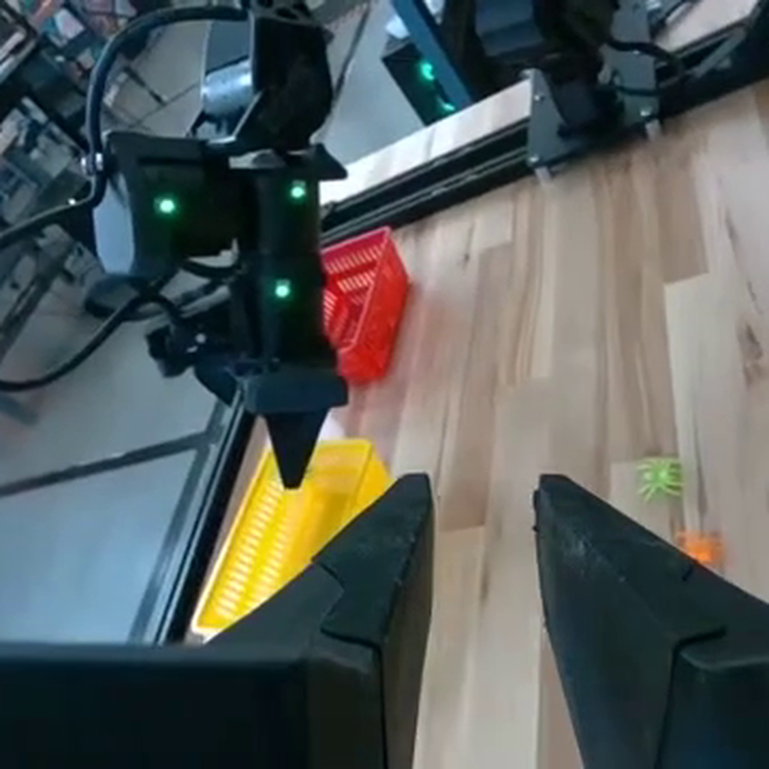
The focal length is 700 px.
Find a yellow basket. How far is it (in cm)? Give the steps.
Position in the image: (287, 522)
Edge pixels: (205, 584), (357, 440)
Apparent size = √((357 − 205)² + (584 − 440)²) = 209 px
Actual size ≈ 15.2 cm
Distance from the camera = focal length × actual size ÷ apparent size = 700 × 15.2 ÷ 209 = 50.9 cm
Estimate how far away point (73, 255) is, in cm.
414.9
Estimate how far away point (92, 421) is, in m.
3.004
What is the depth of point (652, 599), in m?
0.067
